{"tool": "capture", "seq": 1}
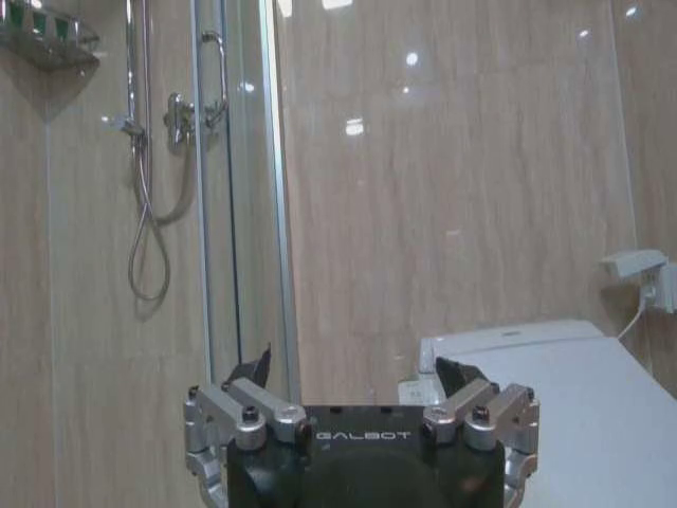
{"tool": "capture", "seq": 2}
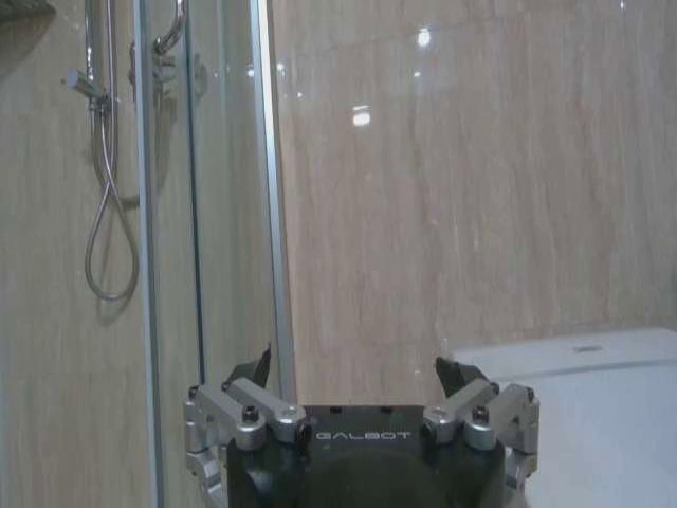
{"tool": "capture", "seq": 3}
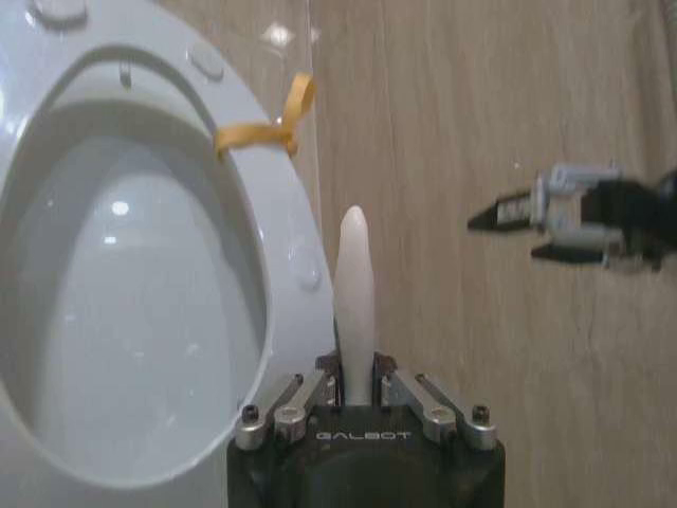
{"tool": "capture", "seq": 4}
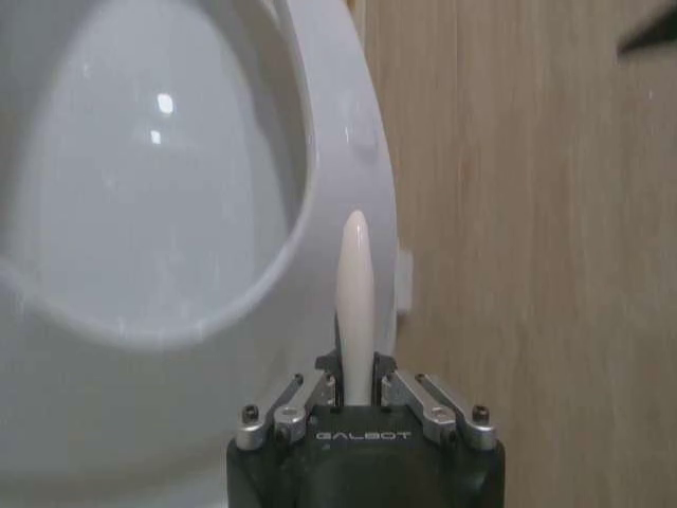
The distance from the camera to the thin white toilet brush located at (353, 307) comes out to 0.18 metres.
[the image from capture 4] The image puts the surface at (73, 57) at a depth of 0.26 metres.
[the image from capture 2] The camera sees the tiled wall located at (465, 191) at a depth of 0.84 metres.
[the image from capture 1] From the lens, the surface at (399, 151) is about 1.10 metres away.
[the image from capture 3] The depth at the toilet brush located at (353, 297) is 0.18 metres.
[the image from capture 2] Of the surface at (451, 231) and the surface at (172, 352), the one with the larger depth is the surface at (451, 231).
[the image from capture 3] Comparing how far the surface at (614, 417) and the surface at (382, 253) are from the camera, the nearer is the surface at (614, 417).
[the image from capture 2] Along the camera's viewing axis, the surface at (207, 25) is 0.61 metres out.
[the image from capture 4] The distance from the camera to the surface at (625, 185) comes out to 0.41 metres.
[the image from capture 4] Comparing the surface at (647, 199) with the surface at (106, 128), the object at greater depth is the surface at (647, 199).
